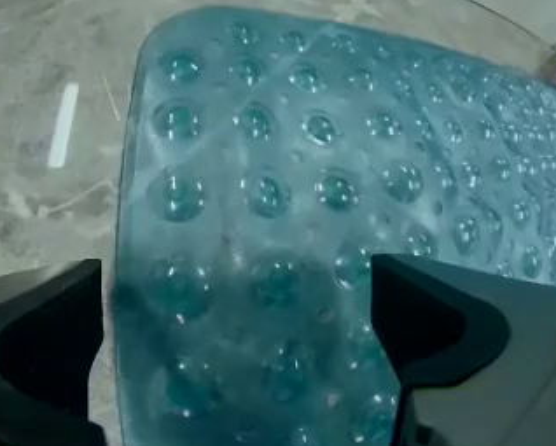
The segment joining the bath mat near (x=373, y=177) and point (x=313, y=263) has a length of 6.6 cm.
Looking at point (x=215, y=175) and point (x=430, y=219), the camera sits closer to point (x=215, y=175).
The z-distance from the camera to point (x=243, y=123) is 14.3 cm.
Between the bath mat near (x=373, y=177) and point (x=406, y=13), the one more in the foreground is the bath mat near (x=373, y=177).
